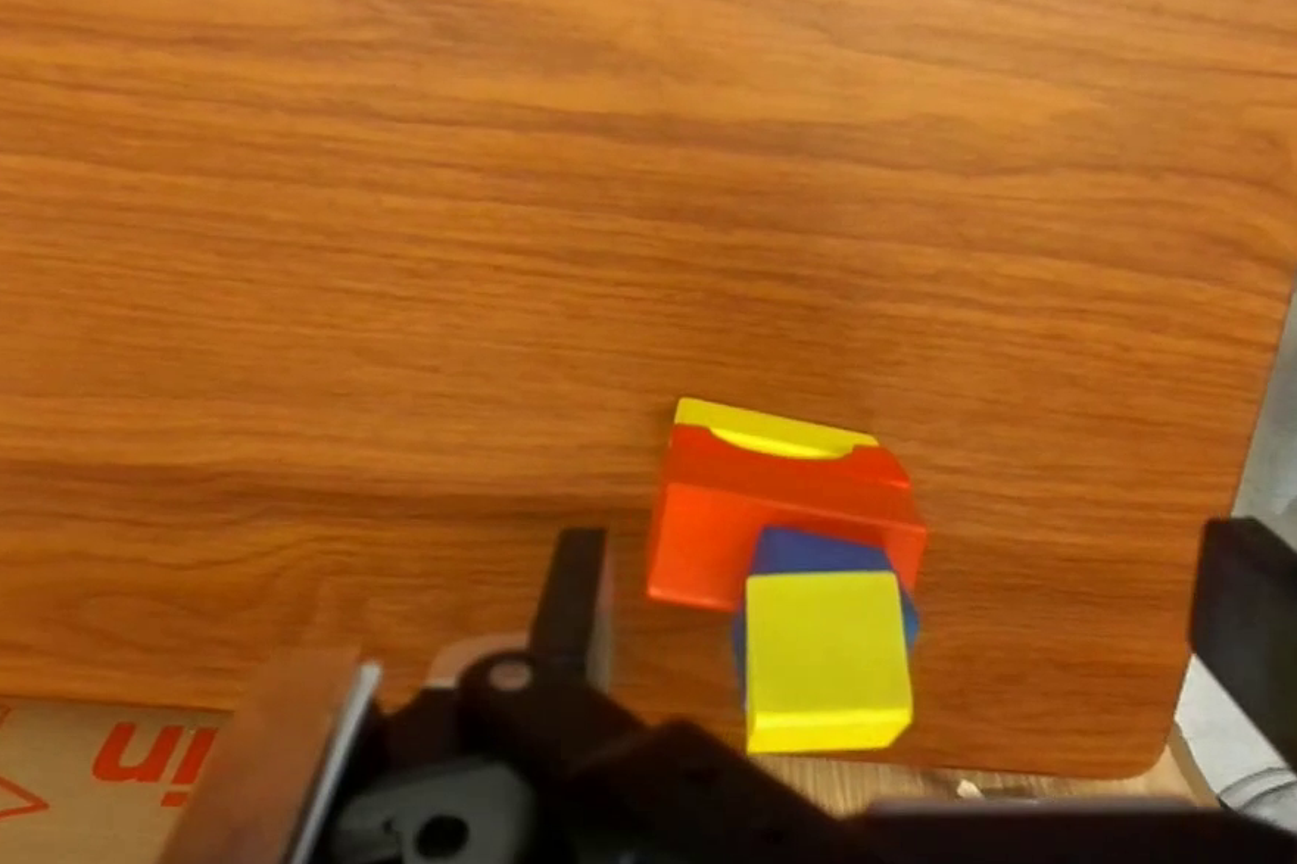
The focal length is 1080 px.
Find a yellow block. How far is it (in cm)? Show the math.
Location: (826, 652)
Edge pixels: (825, 572), (830, 749)
Size in the image = √((830 − 825)² + (749 − 572)²) = 177 px
Real size ≈ 3.7 cm
Depth = focal length × real size ÷ size in the image = 1080 × 3.7 ÷ 177 = 22.6 cm
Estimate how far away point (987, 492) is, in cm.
34.3
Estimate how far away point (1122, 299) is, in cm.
32.6
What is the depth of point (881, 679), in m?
0.220
